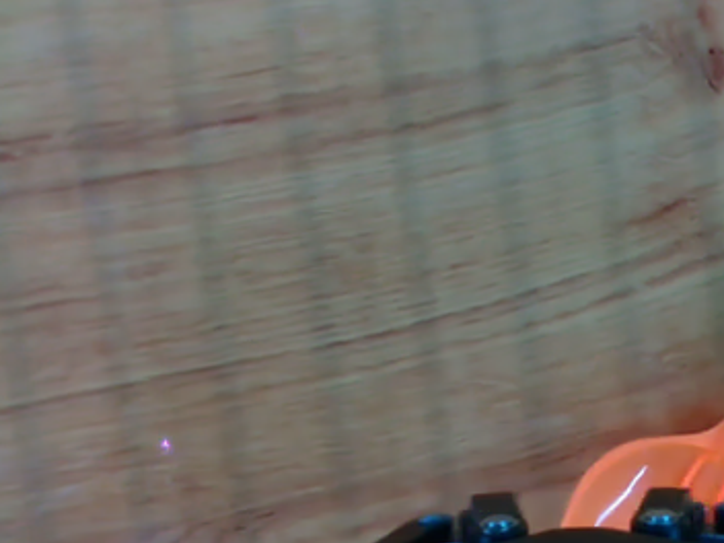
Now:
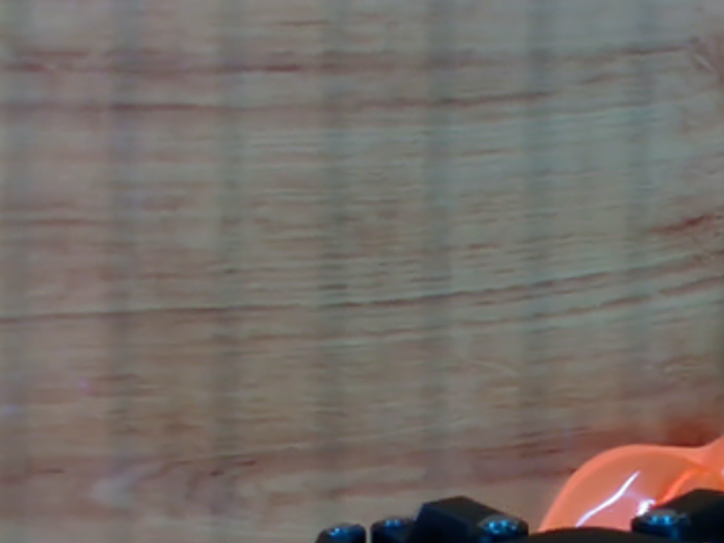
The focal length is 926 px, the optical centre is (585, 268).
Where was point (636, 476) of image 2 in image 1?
[645, 470]
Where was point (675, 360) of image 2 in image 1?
[673, 349]
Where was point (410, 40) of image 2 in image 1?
[361, 72]
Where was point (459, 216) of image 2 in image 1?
[436, 239]
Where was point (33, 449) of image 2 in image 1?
[58, 529]
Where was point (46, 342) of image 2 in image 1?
[54, 423]
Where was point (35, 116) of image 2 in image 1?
[10, 205]
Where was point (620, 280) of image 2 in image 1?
[605, 278]
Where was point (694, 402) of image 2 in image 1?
[698, 387]
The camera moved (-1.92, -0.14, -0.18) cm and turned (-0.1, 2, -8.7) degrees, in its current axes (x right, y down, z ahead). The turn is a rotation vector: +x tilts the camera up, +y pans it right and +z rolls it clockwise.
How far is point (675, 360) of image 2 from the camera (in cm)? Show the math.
Same point in image 1: (673, 349)
Lens distortion: small
With the camera's turn undone = (673, 349) rotated by (0.1, -2, 8.7) degrees = (627, 357)
Parallax in x = 627 - 675 = -48 px
Pixels from centre = 627 - 585 = 42 px
Depth = (focal length * move right - pixels from centre * move ahead) / parallax = (926 * (-1.92) - 42 * (-0.18)) / (-48) = (-1777.92 - (-7.56)) / (-48) = -1770.36 / (-48) = 36.9 cm
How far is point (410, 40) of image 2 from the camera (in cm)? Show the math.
Same point in image 1: (361, 72)
Lens distortion: small
With the camera's turn undone = (361, 72) rotated by (0.1, -2, 8.7) degrees = (359, 34)
Parallax in x = 359 - 410 = -51 px
Pixels from centre = 359 - 585 = -226 px
Depth = (focal length * move right - pixels from centre * move ahead) / parallax = (926 * (-1.92) - (-226) * (-0.18)) / (-51) = (-1777.92 - 40.68) / (-51) = -1818.6 / (-51) = 35.7 cm
